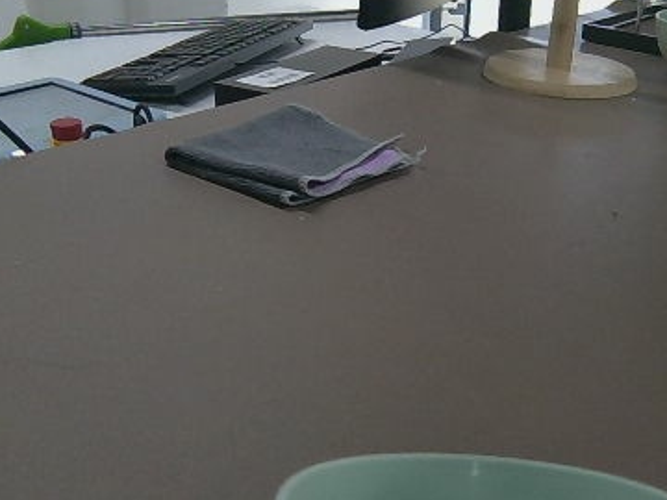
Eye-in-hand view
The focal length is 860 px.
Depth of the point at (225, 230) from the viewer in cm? 49.6
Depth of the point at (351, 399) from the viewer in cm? 35.0
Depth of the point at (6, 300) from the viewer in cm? 42.2
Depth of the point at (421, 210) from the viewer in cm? 52.8
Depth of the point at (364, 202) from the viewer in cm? 53.6
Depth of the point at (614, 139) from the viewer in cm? 66.0
